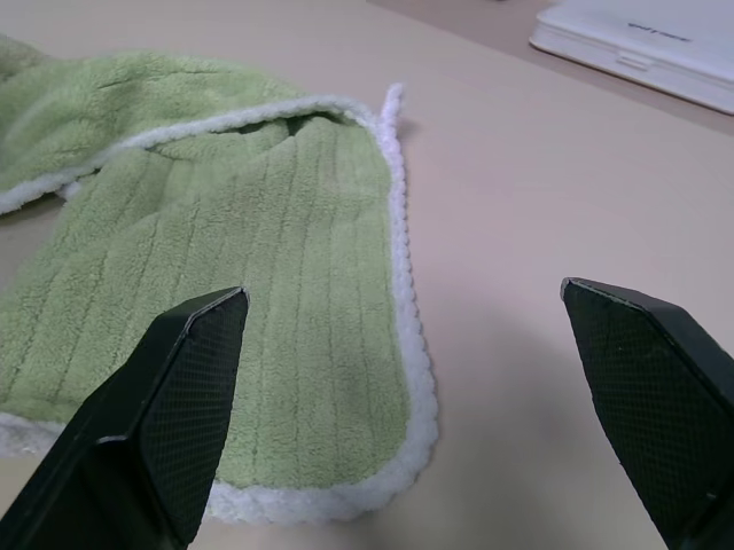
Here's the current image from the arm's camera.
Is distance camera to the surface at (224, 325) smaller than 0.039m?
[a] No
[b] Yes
a
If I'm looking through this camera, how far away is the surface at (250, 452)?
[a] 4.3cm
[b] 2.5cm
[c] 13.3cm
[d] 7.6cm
c
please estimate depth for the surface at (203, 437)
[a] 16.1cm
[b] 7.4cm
b
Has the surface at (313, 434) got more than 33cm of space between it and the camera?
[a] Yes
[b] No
b
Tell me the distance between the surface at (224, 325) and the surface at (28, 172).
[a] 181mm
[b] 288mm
a
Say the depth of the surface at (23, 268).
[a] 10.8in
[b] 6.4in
b
